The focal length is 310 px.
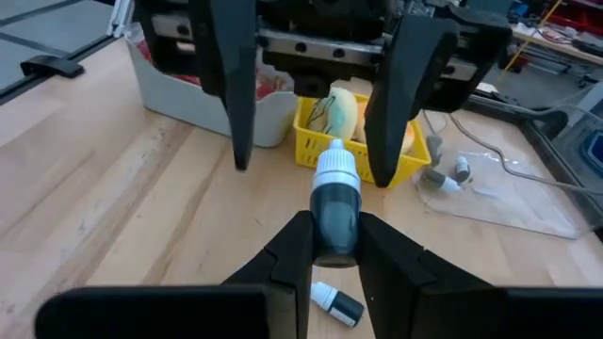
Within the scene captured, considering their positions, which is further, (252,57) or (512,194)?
(512,194)

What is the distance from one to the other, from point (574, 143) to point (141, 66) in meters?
0.65

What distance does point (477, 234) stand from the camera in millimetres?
345

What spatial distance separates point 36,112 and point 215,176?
0.20 meters

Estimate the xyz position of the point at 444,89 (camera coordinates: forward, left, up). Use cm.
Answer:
(17.9, -8.3, 4.8)

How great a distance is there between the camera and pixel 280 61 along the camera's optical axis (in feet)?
0.56

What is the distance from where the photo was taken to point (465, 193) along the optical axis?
39.5cm

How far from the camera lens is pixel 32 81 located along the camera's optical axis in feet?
1.15

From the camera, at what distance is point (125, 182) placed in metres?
0.28

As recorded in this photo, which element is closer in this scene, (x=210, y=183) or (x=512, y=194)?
(x=210, y=183)

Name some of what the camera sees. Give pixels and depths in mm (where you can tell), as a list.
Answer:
- yellow basket (321, 147)
- dark grey vial (335, 209): 98 mm

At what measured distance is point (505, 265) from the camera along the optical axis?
32.1 cm

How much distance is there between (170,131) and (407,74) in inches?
11.47

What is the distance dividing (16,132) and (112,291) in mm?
367

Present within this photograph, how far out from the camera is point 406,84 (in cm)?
13.1

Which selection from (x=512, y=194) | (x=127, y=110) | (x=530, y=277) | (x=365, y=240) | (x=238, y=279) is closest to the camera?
(x=238, y=279)

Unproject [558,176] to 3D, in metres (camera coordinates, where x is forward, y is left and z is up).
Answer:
(0.474, -0.403, -0.008)

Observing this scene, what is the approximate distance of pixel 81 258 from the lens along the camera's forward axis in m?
0.22
